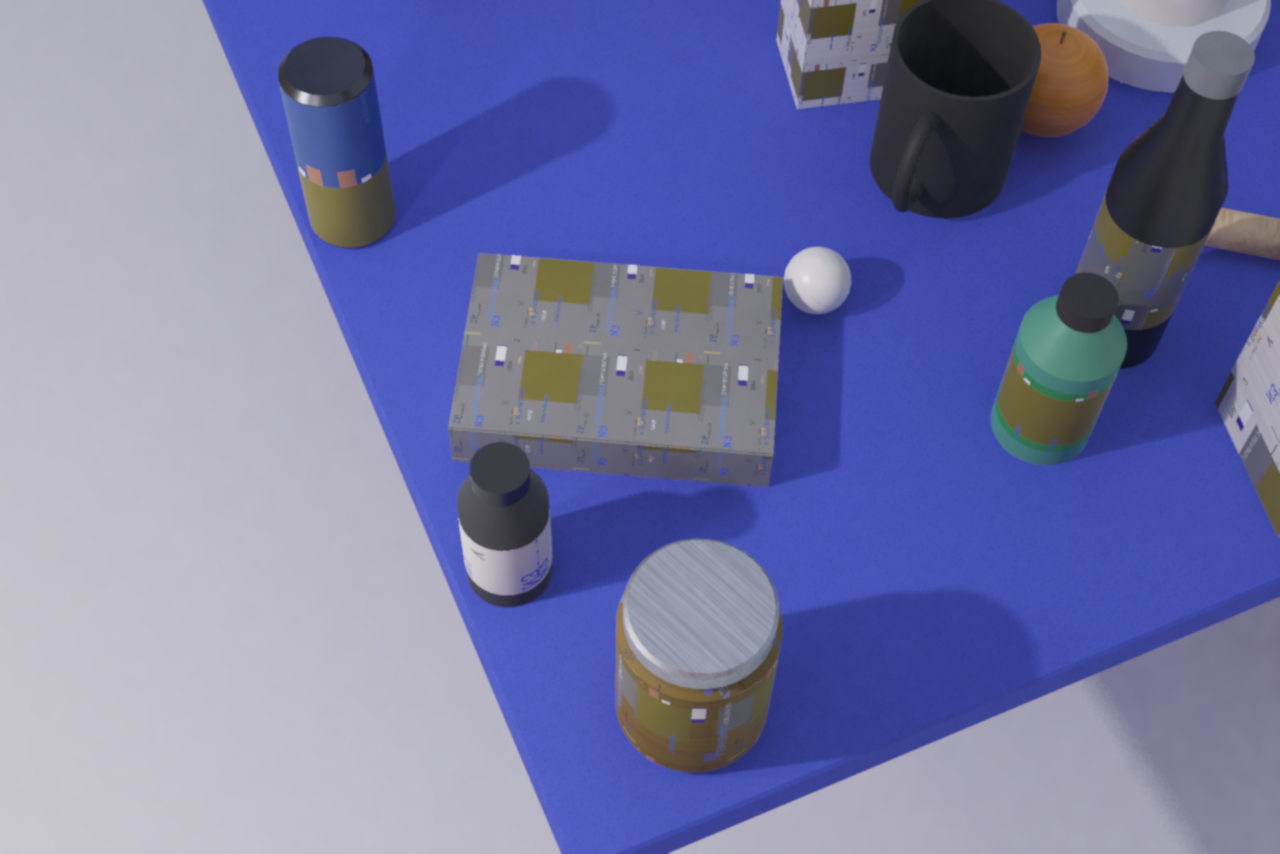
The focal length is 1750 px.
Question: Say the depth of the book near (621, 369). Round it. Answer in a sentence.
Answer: I'd say 39 inches.

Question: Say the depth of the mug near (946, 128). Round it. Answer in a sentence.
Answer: I'd say 41 inches.

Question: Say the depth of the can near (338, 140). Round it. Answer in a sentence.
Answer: I'd say 39 inches.

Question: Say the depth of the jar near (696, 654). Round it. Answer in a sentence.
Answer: I'd say 32 inches.

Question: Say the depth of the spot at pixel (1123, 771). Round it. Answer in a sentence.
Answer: I'd say 62 inches.

